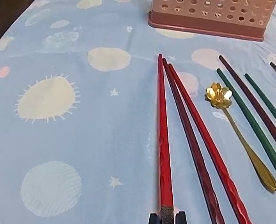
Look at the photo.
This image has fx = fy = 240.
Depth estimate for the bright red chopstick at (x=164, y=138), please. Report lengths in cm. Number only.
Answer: 19.3
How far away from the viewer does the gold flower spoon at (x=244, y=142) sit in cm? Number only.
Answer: 19.4
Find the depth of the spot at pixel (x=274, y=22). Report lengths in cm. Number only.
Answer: 41.3
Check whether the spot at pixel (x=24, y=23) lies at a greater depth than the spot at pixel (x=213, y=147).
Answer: Yes.
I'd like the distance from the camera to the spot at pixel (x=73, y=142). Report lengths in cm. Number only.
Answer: 19.1
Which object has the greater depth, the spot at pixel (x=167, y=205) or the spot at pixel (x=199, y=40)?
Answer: spot at pixel (x=199, y=40)
